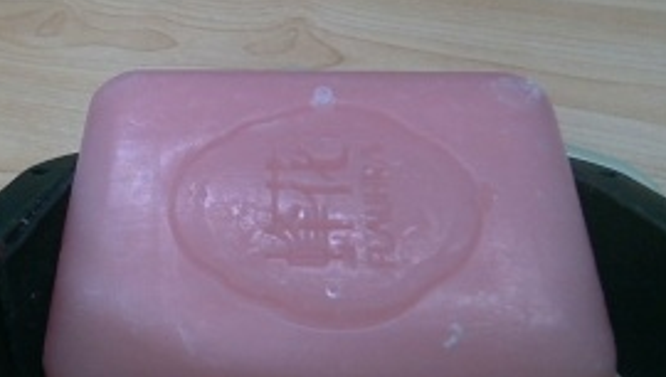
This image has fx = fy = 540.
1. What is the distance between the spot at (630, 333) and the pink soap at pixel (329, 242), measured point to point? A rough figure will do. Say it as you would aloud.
four centimetres
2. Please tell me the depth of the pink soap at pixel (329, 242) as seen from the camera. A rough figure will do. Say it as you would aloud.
seven centimetres
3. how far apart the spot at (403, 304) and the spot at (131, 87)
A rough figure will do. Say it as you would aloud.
five centimetres
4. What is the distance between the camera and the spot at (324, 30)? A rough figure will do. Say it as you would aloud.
twenty-one centimetres
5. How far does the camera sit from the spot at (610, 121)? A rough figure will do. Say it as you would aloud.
nineteen centimetres
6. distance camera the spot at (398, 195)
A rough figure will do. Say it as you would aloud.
eight centimetres
